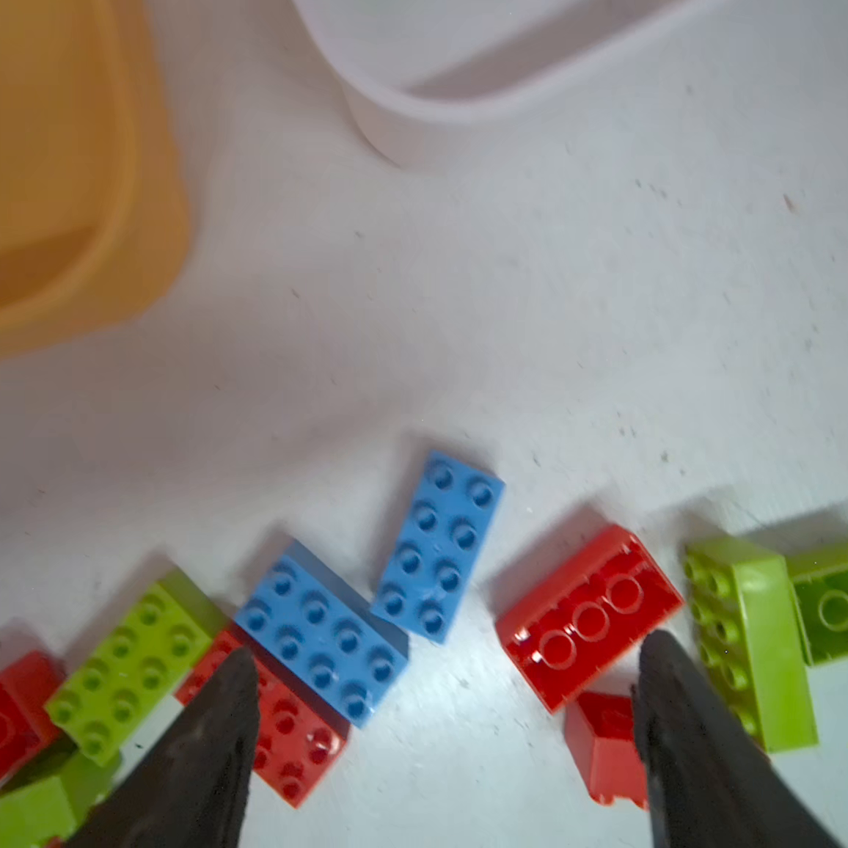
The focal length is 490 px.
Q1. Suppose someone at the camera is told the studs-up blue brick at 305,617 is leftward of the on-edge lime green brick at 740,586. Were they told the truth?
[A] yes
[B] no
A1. A

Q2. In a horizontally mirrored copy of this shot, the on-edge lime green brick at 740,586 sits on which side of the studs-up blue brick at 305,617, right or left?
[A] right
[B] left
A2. B

